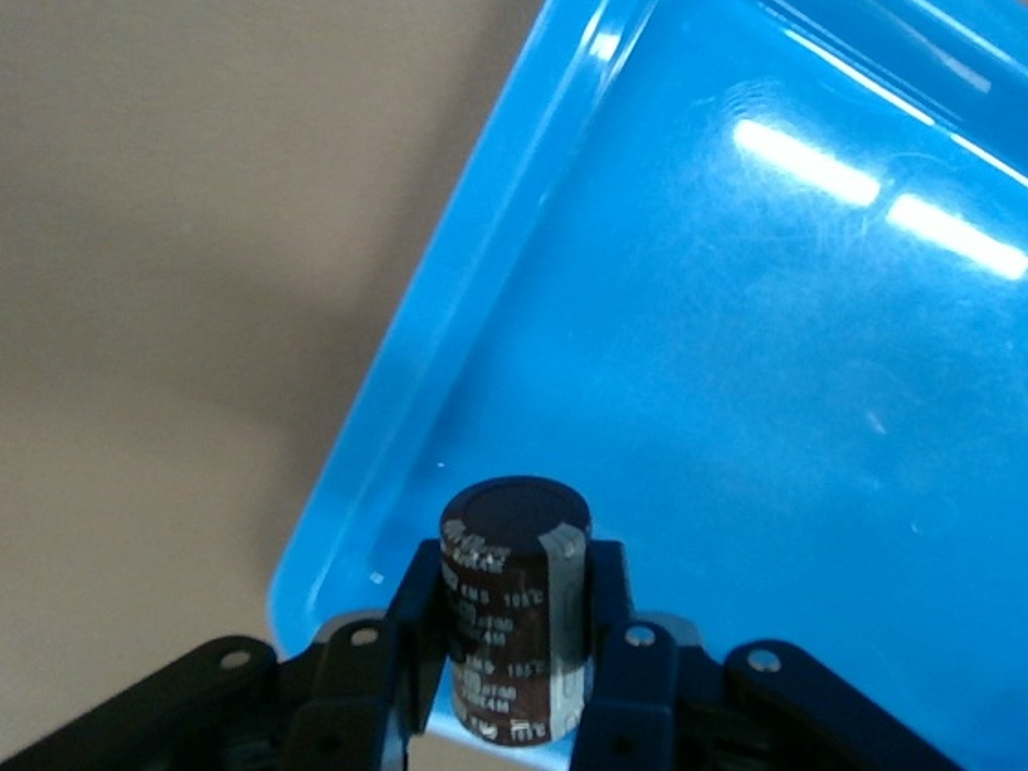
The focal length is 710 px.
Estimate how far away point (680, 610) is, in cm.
25.3
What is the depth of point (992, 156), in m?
0.20
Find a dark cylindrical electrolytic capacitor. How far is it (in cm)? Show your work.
Pixel: (511, 608)
Edge pixels: (451, 616), (587, 607)
Size in pixels = √((587 - 451)² + (616 - 607)²) = 136 px
Real size ≈ 2.6 cm
Distance = focal length × real size / size in pixels = 710 × 2.6 / 136 = 13.6 cm
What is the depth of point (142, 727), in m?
0.09
